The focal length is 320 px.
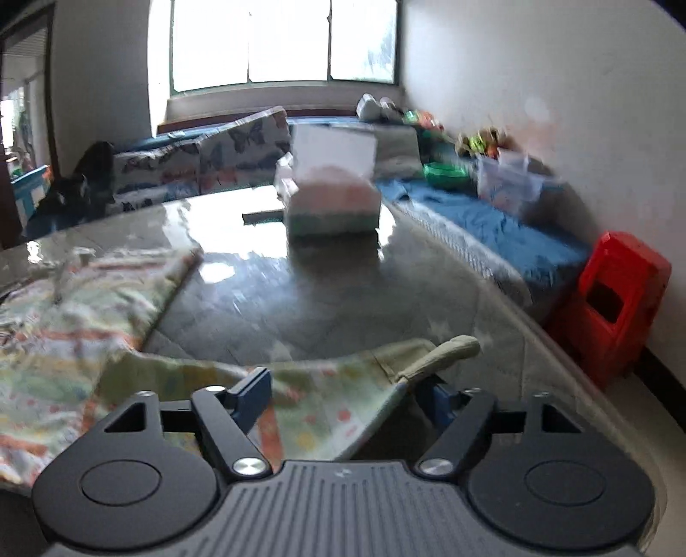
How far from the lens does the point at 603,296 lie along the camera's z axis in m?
0.919

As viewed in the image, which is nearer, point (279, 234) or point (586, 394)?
point (586, 394)

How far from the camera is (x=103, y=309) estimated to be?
9.93 inches

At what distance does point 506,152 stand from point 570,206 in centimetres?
42.8

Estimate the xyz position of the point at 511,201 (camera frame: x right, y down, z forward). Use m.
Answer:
(0.822, -0.469, 1.357)

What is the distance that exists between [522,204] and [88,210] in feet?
7.152

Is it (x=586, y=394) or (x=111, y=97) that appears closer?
(x=586, y=394)

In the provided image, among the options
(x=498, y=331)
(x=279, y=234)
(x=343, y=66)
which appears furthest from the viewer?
(x=343, y=66)

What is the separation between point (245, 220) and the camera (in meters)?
0.442

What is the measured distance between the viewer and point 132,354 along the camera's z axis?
19.3 cm

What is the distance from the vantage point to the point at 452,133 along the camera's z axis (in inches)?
79.65

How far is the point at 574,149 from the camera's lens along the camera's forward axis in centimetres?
113.5

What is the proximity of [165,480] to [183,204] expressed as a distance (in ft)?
1.896

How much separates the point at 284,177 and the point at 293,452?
1.536 feet

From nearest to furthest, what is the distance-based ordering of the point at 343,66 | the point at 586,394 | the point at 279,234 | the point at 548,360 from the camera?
the point at 586,394
the point at 548,360
the point at 279,234
the point at 343,66

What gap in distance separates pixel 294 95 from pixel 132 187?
1522mm

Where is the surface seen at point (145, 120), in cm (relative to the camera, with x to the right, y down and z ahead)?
(-128.1, -114.8, 153.9)

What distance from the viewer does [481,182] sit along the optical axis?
59.85 inches

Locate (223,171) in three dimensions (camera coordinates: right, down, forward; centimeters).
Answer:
(-69.7, -73.7, 166.7)

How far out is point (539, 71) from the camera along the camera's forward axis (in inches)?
44.89

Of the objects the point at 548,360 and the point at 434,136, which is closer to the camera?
the point at 548,360

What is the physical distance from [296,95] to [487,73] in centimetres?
152.9

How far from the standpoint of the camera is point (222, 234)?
40.3 centimetres
